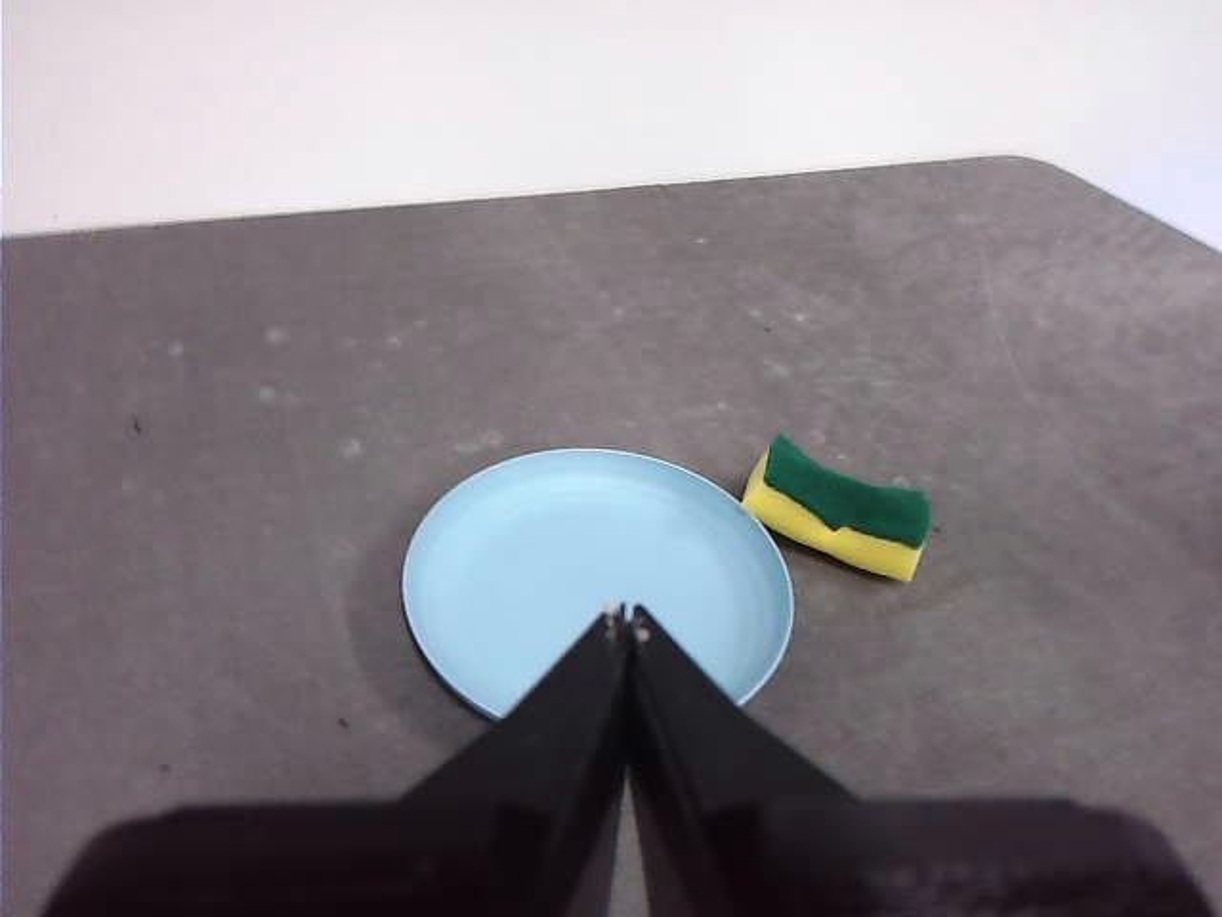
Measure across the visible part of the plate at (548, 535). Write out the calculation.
Real size ≈ 20.2 cm
Opposite edges: (403, 591), (786, 567)
Apparent size = √((786 − 403)² + (591 − 567)²) = 384 px
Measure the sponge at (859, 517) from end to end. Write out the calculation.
Real size ≈ 10.0 cm
Opposite edges: (751, 473), (923, 543)
Apparent size = √((923 − 751)² + (543 − 473)²) = 186 px
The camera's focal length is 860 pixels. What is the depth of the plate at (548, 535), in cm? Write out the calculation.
Distance from the camera = focal length × real size / apparent size = 860 × 20.2 / 384 = 45.2 cm
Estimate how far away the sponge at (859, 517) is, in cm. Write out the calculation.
Distance from the camera = focal length × real size / apparent size = 860 × 10.0 / 186 = 46.2 cm
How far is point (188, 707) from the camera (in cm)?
39.0
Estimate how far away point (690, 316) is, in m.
0.714
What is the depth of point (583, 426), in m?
0.583
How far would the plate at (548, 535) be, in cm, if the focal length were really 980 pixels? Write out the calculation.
Distance from the camera = focal length × real size / apparent size = 980 × 20.2 / 384 = 51.6 cm
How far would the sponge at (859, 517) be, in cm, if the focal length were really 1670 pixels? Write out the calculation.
Distance from the camera = focal length × real size / apparent size = 1670 × 10.0 / 186 = 89.8 cm
